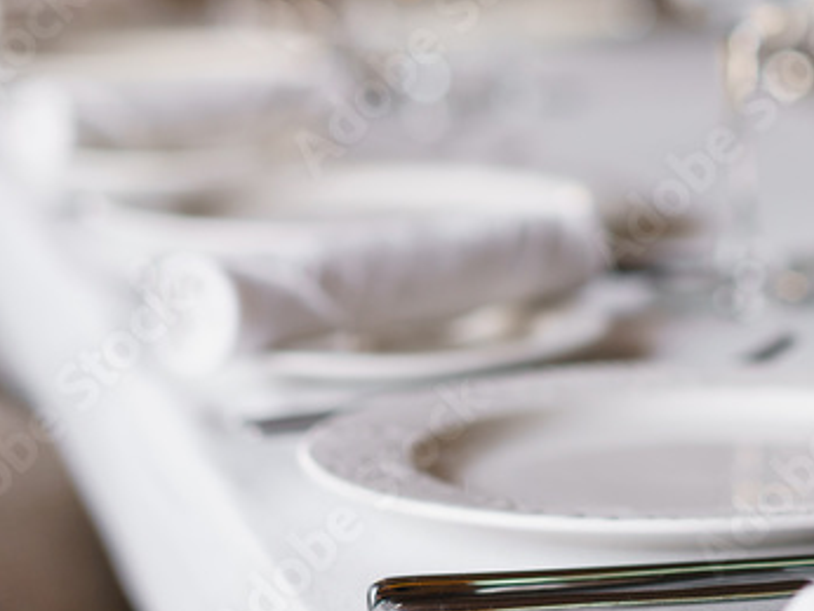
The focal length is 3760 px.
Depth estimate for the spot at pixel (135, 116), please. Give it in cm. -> About 160.5 cm.
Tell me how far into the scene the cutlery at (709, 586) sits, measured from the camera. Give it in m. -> About 0.951 m.
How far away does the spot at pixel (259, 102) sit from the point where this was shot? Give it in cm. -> About 165.9 cm.
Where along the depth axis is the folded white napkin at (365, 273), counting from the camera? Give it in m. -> About 1.241 m.
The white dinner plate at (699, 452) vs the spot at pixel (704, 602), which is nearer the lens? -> The spot at pixel (704, 602).
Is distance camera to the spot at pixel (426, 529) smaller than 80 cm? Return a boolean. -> False
